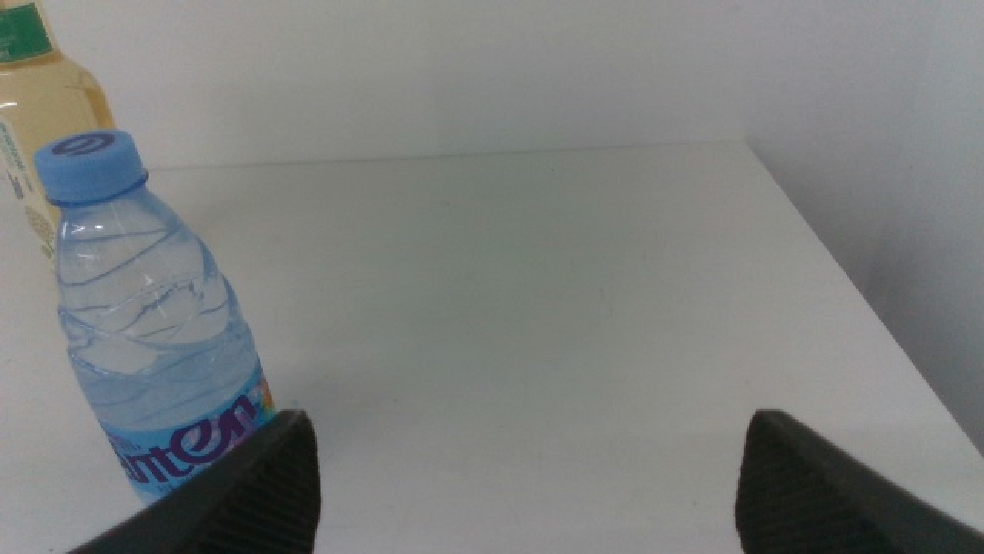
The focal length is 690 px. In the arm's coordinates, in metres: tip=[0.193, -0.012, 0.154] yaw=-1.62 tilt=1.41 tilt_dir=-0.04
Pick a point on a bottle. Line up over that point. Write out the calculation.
Bottle: pixel (162, 351)
Spot straight below the gripper: below the picture
Offset right in the picture ≈ -0.128 m
Offset up in the picture ≈ 0.118 m
Picture right, in the arm's axes = (cos(yaw), sin(yaw)) = (cos(-1.62), sin(-1.62)) = (-0.049, -0.999)
Picture up, in the arm's axes = (-sin(yaw), cos(yaw)) = (0.999, -0.049)
Move = offset right × picture right + offset up × picture up = -0.128 × (-0.049, -0.999) + 0.118 × (0.999, -0.049) = (0.124, 0.122) m
Target = tip + move = (0.193, -0.012) + (0.124, 0.122) = (0.317, 0.110) m
Distance to move = √(0.124² + 0.122²) = 0.174 m
Already lined up (within 0.02 m)? 0.174 ≥ 0.02, so no
